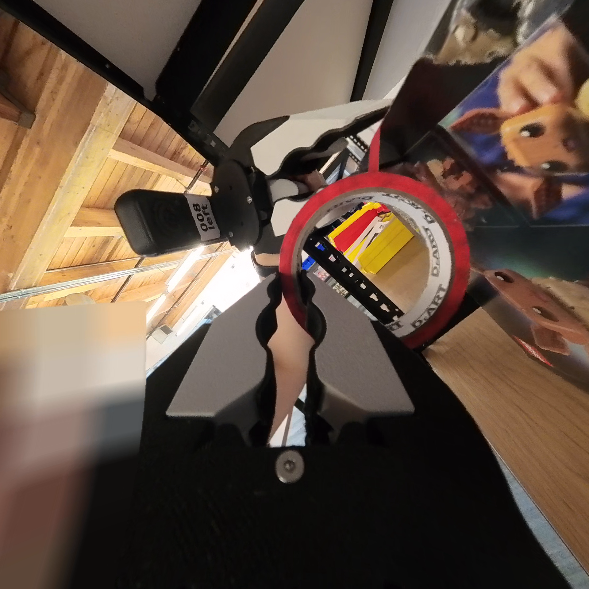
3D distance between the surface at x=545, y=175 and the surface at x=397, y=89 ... 122 cm
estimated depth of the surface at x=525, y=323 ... 20 cm
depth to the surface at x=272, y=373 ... 8 cm
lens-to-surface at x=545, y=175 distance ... 7 cm
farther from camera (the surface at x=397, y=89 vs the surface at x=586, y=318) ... the surface at x=397, y=89
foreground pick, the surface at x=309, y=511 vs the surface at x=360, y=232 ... the surface at x=309, y=511
